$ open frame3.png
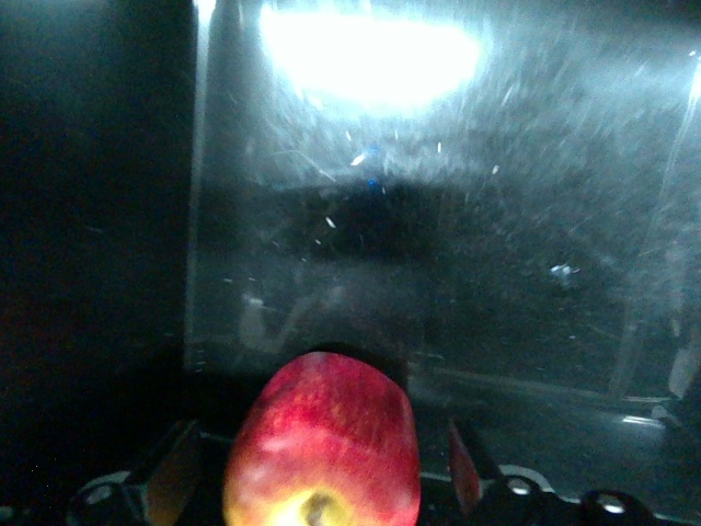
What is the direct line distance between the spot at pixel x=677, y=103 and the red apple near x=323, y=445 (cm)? Around 17 centimeters, point to point.
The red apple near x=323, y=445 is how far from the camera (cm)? Around 13 centimeters.
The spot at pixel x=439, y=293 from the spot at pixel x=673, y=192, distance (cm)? Somewhere around 9 centimeters.
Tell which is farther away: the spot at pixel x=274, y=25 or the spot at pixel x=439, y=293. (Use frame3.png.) The spot at pixel x=439, y=293.
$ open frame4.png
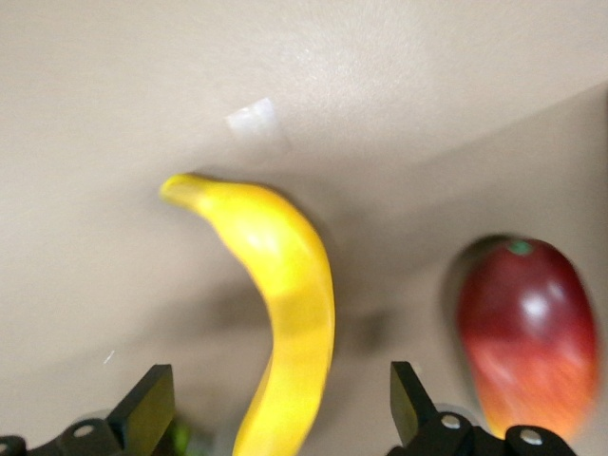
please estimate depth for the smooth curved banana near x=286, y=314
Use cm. The camera is 17 centimeters from the smooth curved banana near x=286, y=314.
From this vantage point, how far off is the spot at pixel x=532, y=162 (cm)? 19 centimeters or so.
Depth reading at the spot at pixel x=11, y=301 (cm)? Depth: 21 centimeters.
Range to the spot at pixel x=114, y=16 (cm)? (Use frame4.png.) I'd say 17 centimeters.
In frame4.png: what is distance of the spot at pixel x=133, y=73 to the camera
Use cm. Roughly 18 centimeters from the viewpoint.
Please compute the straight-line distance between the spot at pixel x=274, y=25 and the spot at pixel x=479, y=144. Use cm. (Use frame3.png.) They're about 8 centimeters apart.
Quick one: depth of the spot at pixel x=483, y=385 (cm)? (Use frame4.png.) Roughly 18 centimeters from the viewpoint.
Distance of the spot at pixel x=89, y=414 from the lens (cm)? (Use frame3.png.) Estimated at 14 centimeters.
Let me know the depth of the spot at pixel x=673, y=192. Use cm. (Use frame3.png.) About 15 centimeters.
